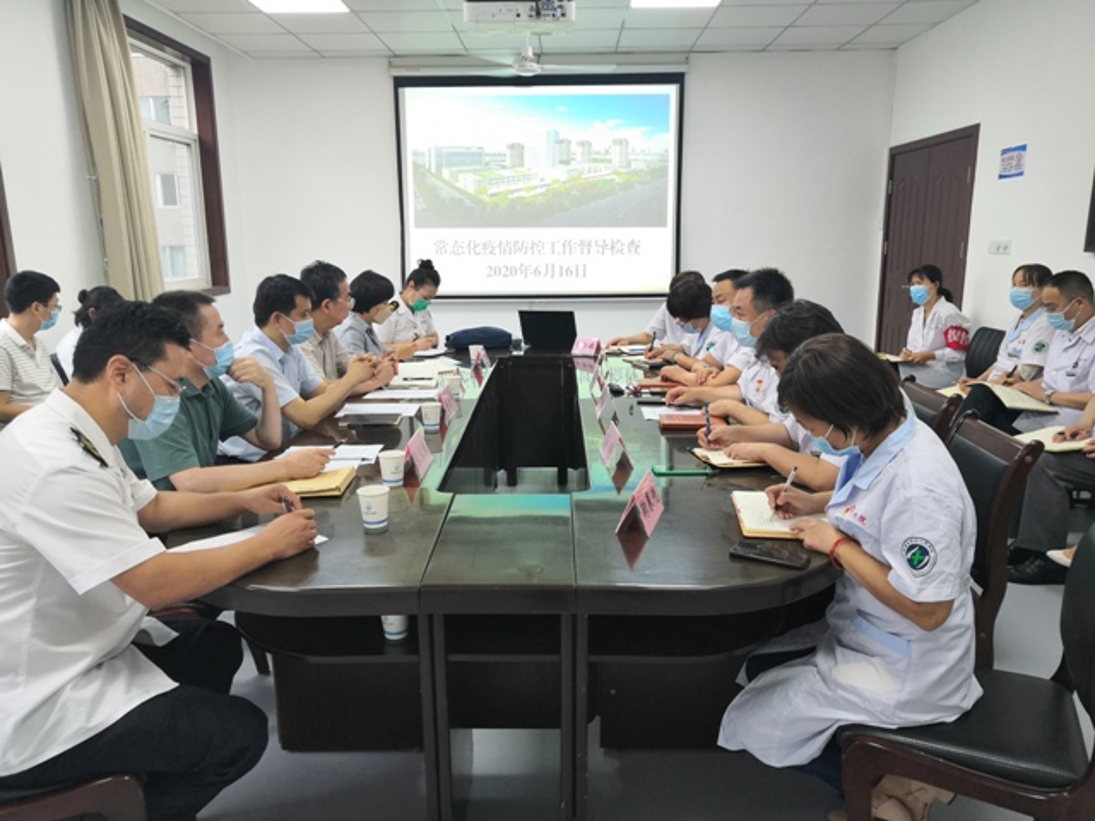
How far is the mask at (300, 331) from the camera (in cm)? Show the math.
Edges: (283, 331), (314, 331)
Real size ≈ 10.6 cm
Size in pixels = 314 − 283 = 31 px
Focal length ≈ 850 px
Distance from the camera = focal length × real size ÷ size in pixels = 850 × 10.6 ÷ 31 = 290.6 cm
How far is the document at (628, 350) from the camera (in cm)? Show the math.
Edges: (604, 351), (645, 350)
Real size ≈ 23.3 cm
Size in pixels = √((645 − 604)² + (351 − 350)²) = 41 px
Distance from the camera = focal length × real size ÷ size in pixels = 850 × 23.3 ÷ 41 = 483.0 cm
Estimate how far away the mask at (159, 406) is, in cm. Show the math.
Edges: (134, 363), (134, 440)
Real size ≈ 14.6 cm
Size in pixels = 440 − 363 = 77 px
Distance from the camera = focal length × real size ÷ size in pixels = 850 × 14.6 ÷ 77 = 161.2 cm
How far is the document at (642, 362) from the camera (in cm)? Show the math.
Edges: (623, 357), (664, 364)
Real size ≈ 22.2 cm
Size in pixels = √((664 − 623)² + (364 − 357)²) = 42 px
Distance from the camera = focal length × real size ÷ size in pixels = 850 × 22.2 ÷ 42 = 449.3 cm
